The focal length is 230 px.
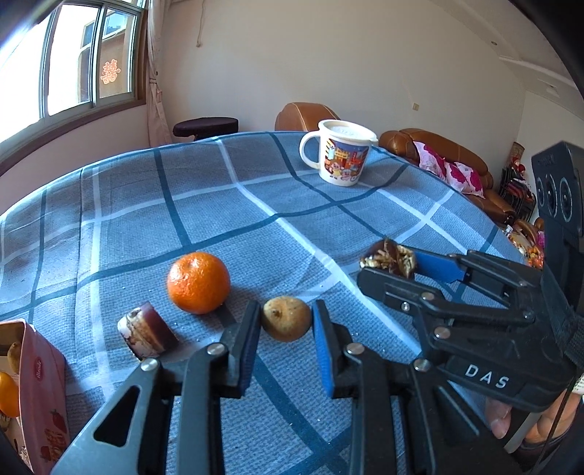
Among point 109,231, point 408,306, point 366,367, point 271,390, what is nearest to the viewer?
point 366,367

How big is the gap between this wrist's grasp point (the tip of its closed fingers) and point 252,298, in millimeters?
51

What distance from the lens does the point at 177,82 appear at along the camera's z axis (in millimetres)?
1629

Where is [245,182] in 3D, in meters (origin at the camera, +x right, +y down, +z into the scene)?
(-0.061, -0.102, 0.324)

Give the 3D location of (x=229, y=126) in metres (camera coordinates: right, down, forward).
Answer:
(-0.478, -1.061, 1.663)

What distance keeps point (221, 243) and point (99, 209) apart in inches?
7.51

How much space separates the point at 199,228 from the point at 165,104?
2.461 metres

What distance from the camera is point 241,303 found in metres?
0.169

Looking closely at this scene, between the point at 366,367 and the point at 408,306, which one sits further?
the point at 408,306

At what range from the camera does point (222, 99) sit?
185.0cm

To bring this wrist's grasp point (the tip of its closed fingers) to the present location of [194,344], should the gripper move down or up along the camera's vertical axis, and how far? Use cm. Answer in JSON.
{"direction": "down", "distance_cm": 3.1}

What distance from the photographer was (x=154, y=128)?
66.13 inches

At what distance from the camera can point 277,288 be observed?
0.185m

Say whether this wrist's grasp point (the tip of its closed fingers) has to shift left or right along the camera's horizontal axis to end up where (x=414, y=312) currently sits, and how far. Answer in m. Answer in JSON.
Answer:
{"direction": "right", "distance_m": 0.064}

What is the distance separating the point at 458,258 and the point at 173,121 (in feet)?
8.614

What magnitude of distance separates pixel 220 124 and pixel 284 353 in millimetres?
1932

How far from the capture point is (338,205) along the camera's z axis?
30.8cm

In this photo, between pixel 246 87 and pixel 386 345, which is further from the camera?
pixel 246 87

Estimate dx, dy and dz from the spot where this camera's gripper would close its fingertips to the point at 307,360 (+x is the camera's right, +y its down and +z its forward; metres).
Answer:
(0.015, 0.040, 0.008)

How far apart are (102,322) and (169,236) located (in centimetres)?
11.9

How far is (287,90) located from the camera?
186.5 cm

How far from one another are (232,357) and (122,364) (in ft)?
0.352

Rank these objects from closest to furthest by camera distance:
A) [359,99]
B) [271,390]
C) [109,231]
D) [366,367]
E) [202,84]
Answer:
[366,367] → [271,390] → [109,231] → [202,84] → [359,99]

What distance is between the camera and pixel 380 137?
2.199 meters

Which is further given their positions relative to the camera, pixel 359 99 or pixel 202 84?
pixel 359 99

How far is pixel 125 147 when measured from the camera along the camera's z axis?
138.7 centimetres

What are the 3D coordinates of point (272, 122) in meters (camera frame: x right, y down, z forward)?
(-0.134, -1.352, 2.086)
